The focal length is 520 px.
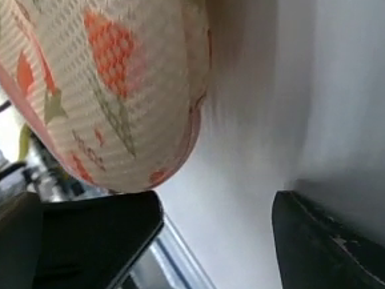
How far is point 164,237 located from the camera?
39.9 centimetres

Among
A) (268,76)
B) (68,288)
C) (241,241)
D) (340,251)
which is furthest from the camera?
(241,241)

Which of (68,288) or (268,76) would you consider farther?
(68,288)

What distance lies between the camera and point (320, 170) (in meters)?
0.126

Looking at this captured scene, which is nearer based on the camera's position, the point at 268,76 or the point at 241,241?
the point at 268,76

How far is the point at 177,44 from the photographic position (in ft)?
0.371

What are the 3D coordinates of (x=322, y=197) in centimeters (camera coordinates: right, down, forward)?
(3.2, 1.3, 13.1)

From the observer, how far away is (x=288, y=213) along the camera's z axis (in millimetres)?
138

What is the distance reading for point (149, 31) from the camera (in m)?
0.108

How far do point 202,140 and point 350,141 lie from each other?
0.313 feet

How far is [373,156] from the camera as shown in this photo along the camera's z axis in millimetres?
103

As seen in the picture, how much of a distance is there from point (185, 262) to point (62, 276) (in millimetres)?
205

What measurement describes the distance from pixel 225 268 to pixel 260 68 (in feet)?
0.546

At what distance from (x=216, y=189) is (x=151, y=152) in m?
0.080

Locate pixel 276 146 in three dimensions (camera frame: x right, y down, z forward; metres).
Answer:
(0.022, 0.000, 0.142)

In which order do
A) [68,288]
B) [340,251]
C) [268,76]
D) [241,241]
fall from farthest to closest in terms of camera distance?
[241,241] > [68,288] > [268,76] > [340,251]

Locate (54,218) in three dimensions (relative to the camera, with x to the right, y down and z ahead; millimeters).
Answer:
(-49, 26, 181)

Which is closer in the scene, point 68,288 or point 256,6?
point 256,6

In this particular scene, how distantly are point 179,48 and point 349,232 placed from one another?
54 millimetres

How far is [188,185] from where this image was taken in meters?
0.255

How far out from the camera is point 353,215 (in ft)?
0.399

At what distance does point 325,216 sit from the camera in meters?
0.125
